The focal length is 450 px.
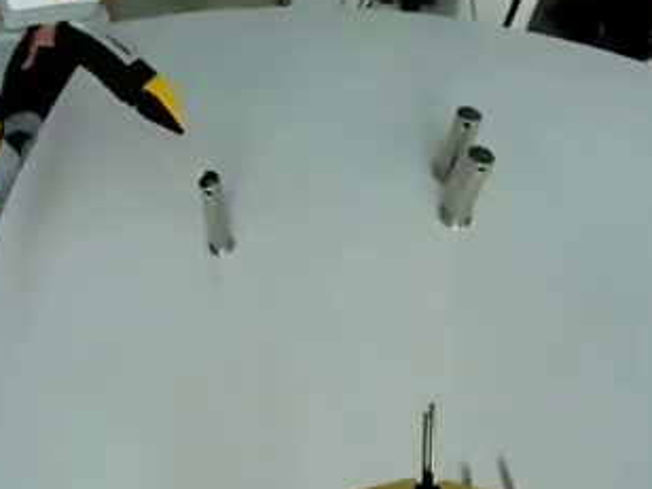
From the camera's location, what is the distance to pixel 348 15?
0.531 meters

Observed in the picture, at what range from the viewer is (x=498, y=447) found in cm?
22.6

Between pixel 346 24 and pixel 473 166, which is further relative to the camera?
pixel 346 24

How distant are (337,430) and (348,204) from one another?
0.540ft

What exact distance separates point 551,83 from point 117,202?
0.491m

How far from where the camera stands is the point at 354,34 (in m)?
0.496

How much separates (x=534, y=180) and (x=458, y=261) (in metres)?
0.129

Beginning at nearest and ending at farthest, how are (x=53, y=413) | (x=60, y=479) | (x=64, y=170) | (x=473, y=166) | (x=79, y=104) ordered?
(x=60, y=479)
(x=53, y=413)
(x=473, y=166)
(x=64, y=170)
(x=79, y=104)

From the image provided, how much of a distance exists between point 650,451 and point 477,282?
0.175m

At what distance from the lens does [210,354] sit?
25.4 cm

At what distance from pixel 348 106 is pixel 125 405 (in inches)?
12.14

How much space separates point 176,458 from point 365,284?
159 mm

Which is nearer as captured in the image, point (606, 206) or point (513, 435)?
point (513, 435)

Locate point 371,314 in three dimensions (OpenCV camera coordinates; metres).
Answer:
(0.028, 0.043, 0.276)

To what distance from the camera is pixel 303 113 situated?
394mm

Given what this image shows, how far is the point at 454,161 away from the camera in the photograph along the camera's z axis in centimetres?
33.4

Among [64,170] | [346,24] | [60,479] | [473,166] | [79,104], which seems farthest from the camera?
[346,24]

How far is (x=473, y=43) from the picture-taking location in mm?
515

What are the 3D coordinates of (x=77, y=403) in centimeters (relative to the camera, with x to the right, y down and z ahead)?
(-15.4, 8.9, 22.9)

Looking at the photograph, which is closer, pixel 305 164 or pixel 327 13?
pixel 305 164

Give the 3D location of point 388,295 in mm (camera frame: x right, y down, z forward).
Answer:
(40, 33, 285)

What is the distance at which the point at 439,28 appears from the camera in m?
0.531

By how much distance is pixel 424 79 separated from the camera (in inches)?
17.53
